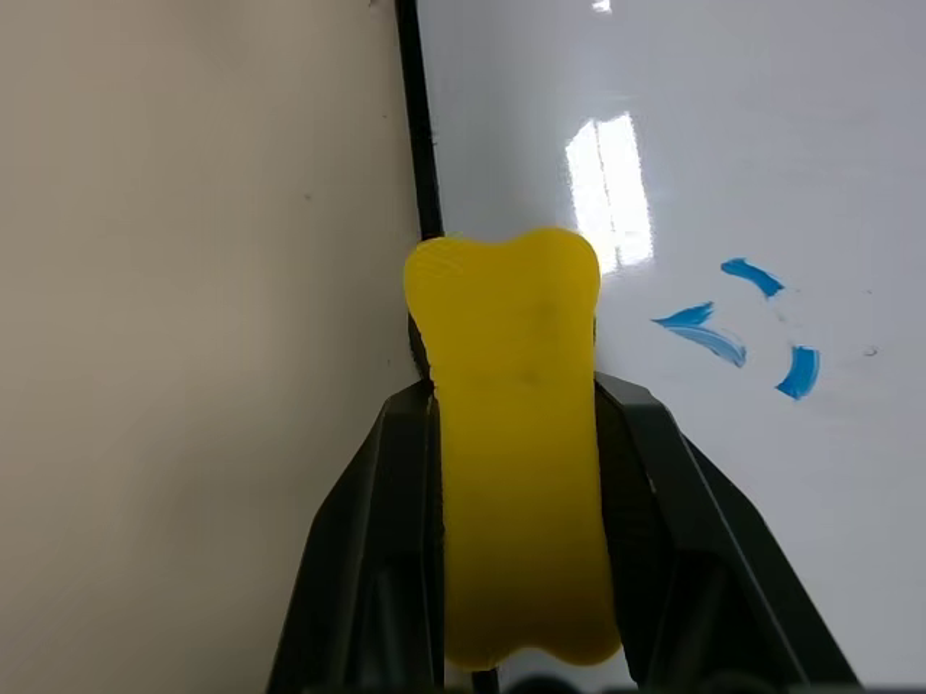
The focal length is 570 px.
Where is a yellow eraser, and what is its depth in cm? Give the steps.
Position in the image: (514, 435)
Opposite edges: (500, 244), (522, 648)
Apparent size = sqrt((522 - 500)**2 + (648 - 244)**2) = 405 px
Actual size ~ 5.7 cm
Distance = focal length * actual size / apparent size = 570 * 5.7 / 405 = 8.0 cm
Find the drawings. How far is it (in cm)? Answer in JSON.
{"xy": [701, 333], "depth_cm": 10.1}
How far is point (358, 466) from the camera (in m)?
0.075
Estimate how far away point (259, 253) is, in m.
0.105
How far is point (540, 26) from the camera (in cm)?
11.0
